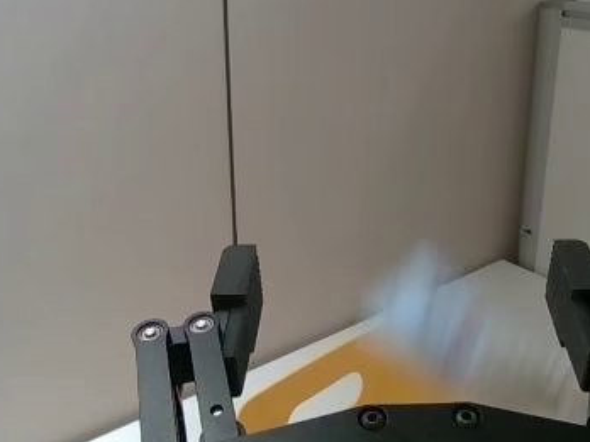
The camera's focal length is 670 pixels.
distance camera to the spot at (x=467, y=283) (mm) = 896
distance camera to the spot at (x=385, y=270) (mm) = 816
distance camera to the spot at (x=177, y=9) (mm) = 519
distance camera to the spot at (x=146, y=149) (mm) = 556
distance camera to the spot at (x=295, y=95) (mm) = 624
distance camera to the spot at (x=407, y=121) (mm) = 726
